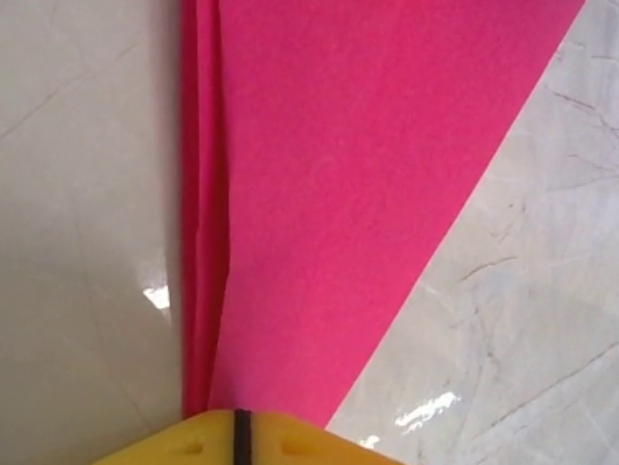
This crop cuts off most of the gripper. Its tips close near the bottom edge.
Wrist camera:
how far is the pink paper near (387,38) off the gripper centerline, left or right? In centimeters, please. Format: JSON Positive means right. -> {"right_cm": 2.2}
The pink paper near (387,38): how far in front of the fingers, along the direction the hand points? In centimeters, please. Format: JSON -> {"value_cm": 2.9}
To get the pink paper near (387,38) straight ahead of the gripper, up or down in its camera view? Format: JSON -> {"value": "up"}
